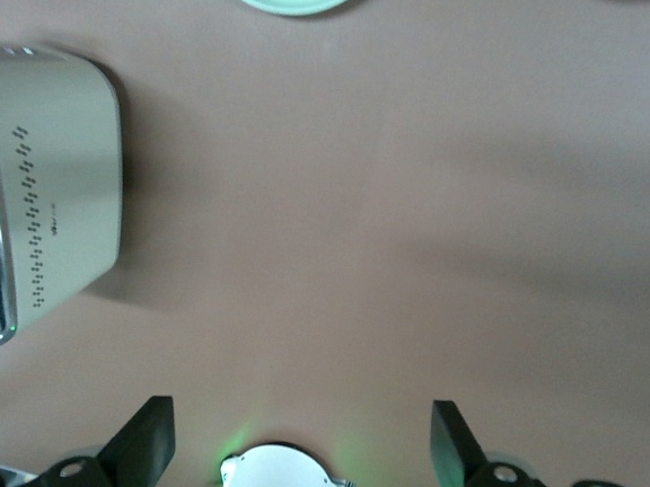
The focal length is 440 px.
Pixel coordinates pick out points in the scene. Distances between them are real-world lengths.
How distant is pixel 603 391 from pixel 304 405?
1.214ft

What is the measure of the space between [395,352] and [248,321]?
0.615 ft

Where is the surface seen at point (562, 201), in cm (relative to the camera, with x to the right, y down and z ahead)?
(23.5, -4.2, 42.9)

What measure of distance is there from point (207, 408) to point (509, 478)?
59.8cm

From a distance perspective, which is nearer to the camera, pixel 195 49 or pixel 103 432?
pixel 195 49

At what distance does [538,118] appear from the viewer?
40.5 cm

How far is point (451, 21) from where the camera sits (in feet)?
1.27

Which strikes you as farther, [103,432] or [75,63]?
[103,432]

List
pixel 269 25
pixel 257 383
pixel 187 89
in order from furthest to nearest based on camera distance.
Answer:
1. pixel 257 383
2. pixel 187 89
3. pixel 269 25

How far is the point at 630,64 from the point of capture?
377 mm

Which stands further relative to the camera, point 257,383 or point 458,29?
point 257,383

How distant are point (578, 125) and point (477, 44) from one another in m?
0.12

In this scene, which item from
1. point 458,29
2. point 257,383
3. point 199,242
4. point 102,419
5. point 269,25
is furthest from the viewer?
point 102,419

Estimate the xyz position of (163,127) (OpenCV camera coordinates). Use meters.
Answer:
(-0.174, -0.124, 0.474)

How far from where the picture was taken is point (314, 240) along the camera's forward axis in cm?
49.3

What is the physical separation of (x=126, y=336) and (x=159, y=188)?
22.9 centimetres

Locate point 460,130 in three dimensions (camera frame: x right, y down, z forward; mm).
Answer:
(130, -108, 420)

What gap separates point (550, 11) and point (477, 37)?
60mm

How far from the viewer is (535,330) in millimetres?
486

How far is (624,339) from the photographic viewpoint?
18.54 inches

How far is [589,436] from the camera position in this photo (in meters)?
0.53

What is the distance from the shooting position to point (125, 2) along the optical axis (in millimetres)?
431

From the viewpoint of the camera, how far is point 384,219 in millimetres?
469
